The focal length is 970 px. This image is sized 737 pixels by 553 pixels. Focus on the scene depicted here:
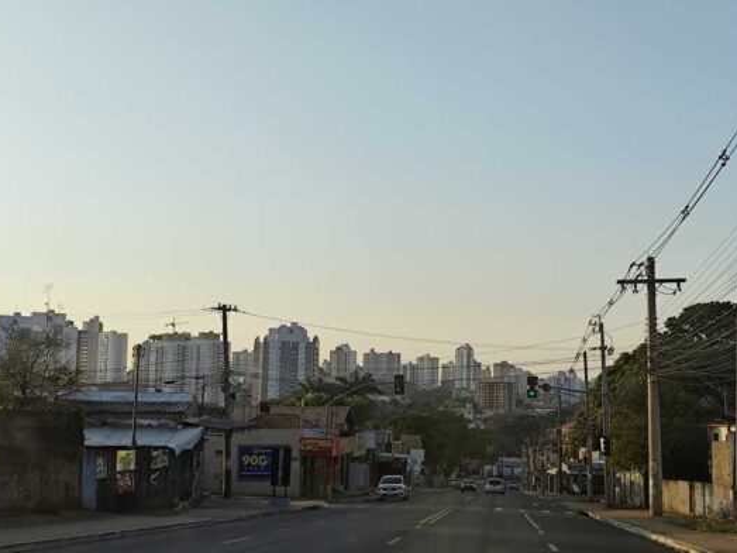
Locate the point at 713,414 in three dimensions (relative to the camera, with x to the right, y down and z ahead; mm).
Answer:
(22271, 8867, 62039)

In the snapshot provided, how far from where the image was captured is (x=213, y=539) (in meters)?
24.2

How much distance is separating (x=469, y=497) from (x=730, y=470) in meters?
36.0

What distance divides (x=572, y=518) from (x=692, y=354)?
14216mm

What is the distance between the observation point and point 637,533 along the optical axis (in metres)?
31.0

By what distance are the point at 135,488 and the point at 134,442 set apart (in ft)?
14.0

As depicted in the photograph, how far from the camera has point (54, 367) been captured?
5334cm

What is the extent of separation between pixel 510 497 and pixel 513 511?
33.4 m

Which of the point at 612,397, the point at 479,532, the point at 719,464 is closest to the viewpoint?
the point at 479,532

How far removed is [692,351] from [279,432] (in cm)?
2948

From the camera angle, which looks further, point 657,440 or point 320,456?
point 320,456

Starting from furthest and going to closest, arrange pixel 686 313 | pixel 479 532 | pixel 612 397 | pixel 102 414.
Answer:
pixel 686 313
pixel 612 397
pixel 102 414
pixel 479 532

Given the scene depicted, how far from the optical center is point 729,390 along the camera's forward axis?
201ft

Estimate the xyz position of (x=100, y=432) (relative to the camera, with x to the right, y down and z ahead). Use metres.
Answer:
(-12.22, 7.12, 45.11)

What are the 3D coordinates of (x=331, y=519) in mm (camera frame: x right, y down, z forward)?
(-1296, 8635, 34708)

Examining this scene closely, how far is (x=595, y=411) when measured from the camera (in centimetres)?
7323

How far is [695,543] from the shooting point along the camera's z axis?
81.0 feet

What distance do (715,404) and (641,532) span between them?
118 feet

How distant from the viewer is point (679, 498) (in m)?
45.8

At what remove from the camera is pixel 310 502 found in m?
55.7

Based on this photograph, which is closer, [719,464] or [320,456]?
[719,464]

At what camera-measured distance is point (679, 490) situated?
45.8m

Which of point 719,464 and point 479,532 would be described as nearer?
point 479,532
